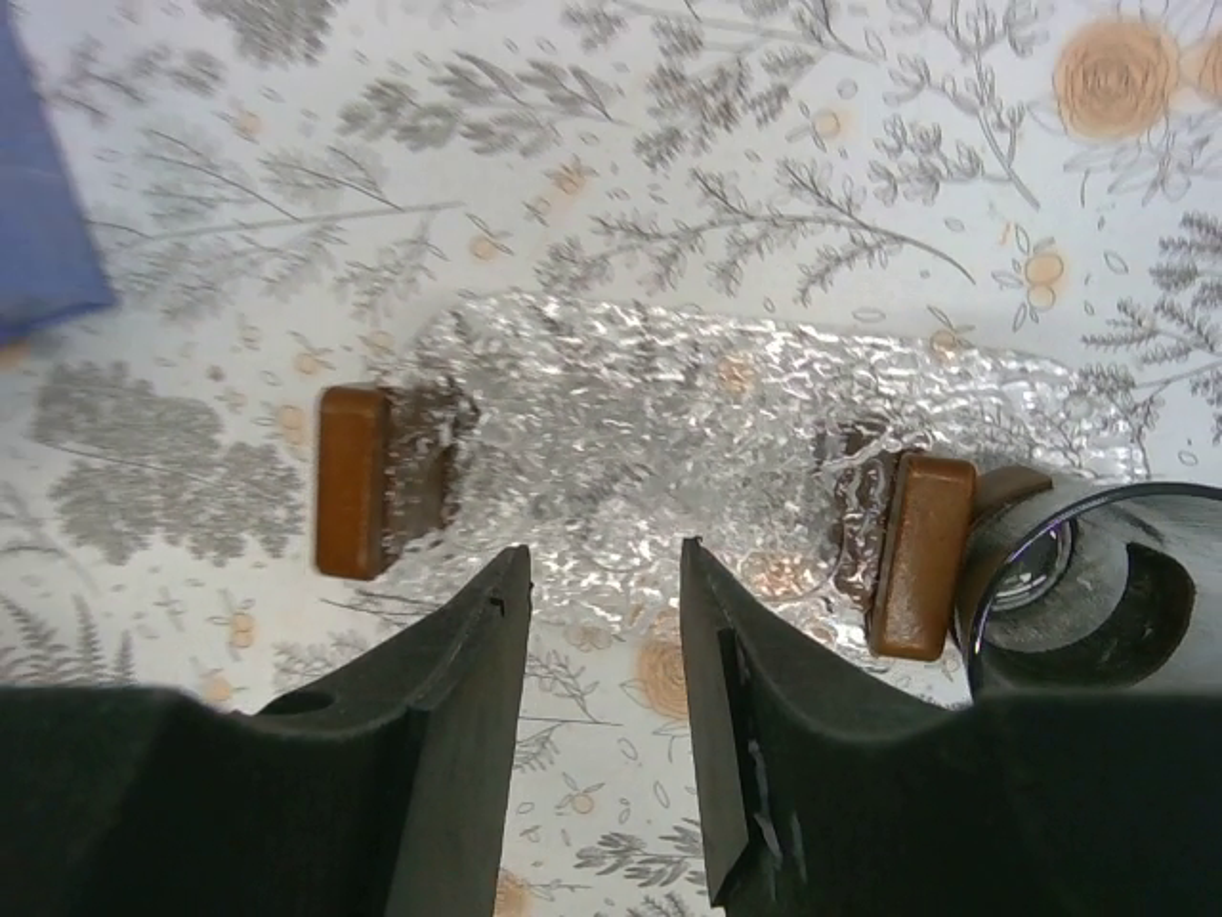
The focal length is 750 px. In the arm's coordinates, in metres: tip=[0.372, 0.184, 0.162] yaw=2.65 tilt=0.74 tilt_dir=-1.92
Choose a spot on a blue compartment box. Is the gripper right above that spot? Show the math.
Blue compartment box: at (52, 281)
Going straight down, the gripper lands at: (659, 463)
Gap right in the picture ~ -0.228 m
Gap up in the picture ~ 0.070 m
Picture right, in the arm's axes = (cos(yaw), sin(yaw)) = (cos(2.65), sin(2.65)) = (-0.882, 0.472)
Picture up, in the arm's axes = (-sin(yaw), cos(yaw)) = (-0.472, -0.882)
Move = gap right * picture right + gap up * picture up = -0.228 * (-0.882, 0.472) + 0.070 * (-0.472, -0.882) = (0.168, -0.169) m
New position = tip + move = (0.372, 0.184) + (0.168, -0.169) = (0.540, 0.015) m
Distance to move = sqrt(0.168**2 + (-0.169)**2) = 0.238 m
Lined up (within 0.02 m)? 0.238 >= 0.02, so no
